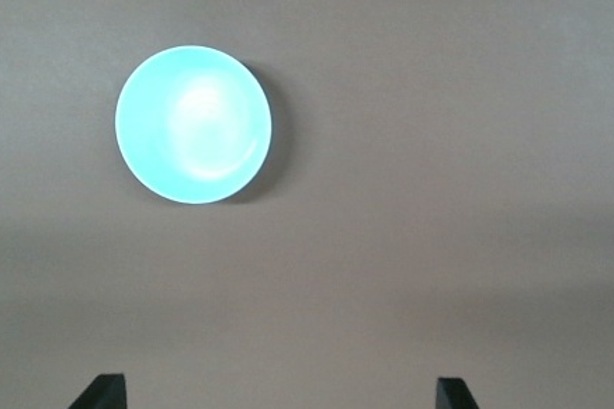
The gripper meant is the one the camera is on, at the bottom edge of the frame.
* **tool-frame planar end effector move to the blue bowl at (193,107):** 0.09 m left, 0.10 m up
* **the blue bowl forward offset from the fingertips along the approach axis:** 0.30 m
